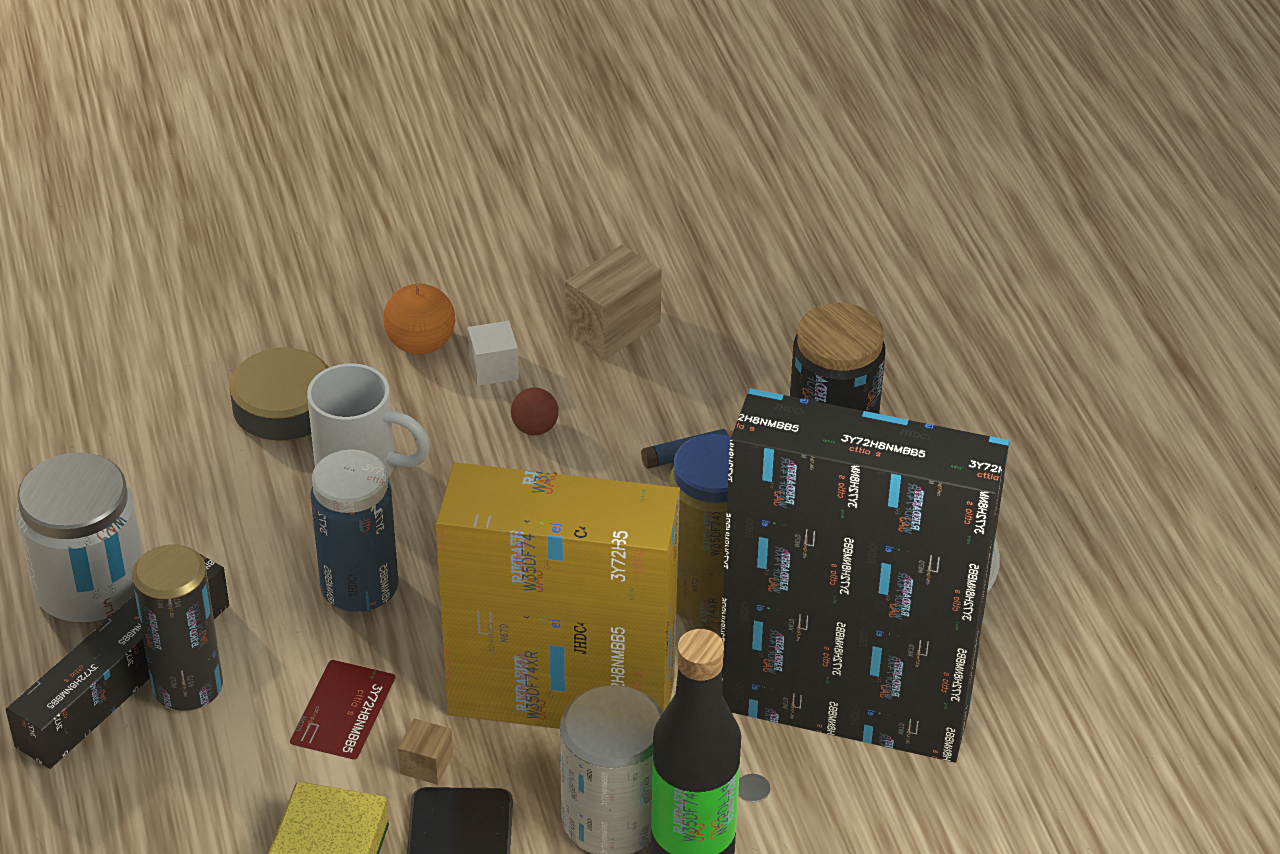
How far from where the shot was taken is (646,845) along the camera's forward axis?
6.257 feet

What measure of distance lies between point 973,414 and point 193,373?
66.2 cm

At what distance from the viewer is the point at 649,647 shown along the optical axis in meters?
1.910

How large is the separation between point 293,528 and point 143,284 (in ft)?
1.102

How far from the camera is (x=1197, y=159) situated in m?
2.489

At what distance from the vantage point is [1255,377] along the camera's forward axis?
2275 millimetres

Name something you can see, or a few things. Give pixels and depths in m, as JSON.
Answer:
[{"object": "can", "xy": [274, 393], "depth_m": 2.198}, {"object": "mug", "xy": [359, 416], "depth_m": 2.111}]

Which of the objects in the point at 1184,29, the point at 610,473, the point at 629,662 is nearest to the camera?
the point at 629,662

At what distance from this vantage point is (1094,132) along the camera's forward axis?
251.7 centimetres

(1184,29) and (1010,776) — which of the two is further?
(1184,29)

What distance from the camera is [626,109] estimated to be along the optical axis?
2535 mm

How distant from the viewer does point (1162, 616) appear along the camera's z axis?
2077 mm

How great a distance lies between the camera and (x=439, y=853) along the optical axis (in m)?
1.897

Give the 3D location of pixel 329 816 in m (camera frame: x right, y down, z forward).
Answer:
(-0.220, 0.277, 1.890)

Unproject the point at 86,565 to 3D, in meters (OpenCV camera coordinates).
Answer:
(-0.418, 0.105, 2.012)

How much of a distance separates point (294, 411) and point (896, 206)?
606 mm

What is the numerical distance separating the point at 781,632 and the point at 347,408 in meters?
0.460

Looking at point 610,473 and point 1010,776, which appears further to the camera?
point 610,473
